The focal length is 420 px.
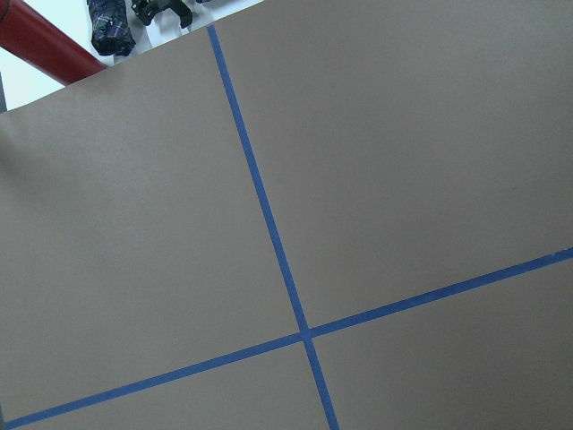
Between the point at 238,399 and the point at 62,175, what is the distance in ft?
1.188

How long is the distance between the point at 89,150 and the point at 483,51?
1.616 feet

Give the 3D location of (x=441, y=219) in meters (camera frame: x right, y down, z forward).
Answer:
(0.166, 0.003, 0.448)

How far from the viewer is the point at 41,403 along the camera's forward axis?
0.512m

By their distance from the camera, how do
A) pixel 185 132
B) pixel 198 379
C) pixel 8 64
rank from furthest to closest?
pixel 8 64 > pixel 185 132 > pixel 198 379

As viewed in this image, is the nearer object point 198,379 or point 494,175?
point 494,175

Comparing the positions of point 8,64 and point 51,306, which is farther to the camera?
point 8,64

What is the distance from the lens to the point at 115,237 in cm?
52.0

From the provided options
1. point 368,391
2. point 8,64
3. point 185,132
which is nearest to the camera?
point 368,391

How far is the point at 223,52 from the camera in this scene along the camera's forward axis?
52.2 cm

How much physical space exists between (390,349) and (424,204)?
0.160m

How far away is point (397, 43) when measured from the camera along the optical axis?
18.93 inches

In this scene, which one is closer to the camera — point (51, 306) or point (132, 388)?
point (132, 388)

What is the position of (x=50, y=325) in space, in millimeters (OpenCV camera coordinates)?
(-297, 136, 522)

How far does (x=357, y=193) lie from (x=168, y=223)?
0.230 metres

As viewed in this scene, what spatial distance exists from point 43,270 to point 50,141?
0.561 ft

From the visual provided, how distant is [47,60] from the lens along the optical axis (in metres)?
0.553

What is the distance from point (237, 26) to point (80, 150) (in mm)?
260

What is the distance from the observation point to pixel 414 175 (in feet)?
1.506

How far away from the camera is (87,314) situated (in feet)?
1.687

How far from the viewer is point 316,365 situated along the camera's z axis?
45.5 centimetres

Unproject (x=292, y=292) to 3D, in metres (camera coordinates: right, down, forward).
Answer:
(0.006, 0.084, 0.469)

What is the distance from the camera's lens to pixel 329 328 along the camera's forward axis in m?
0.457
